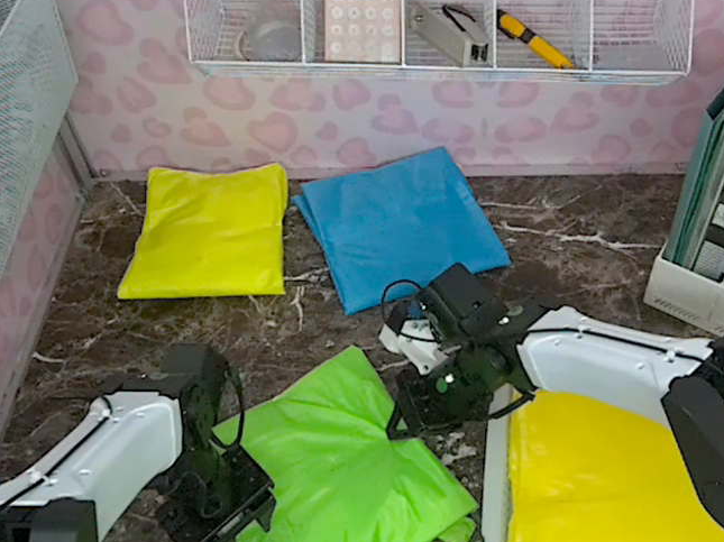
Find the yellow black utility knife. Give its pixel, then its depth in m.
(511, 24), 1.014 m
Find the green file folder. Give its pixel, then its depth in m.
(722, 126), 0.858 m
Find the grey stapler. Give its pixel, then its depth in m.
(463, 39), 0.908 m
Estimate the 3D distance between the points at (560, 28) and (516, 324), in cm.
45.3
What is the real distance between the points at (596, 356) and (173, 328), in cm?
60.8
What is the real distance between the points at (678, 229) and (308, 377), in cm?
46.8
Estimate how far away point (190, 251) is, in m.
1.118
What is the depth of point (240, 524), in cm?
79.9
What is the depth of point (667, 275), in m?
1.015
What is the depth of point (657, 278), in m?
1.041
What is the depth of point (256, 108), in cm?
119.0
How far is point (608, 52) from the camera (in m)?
1.021
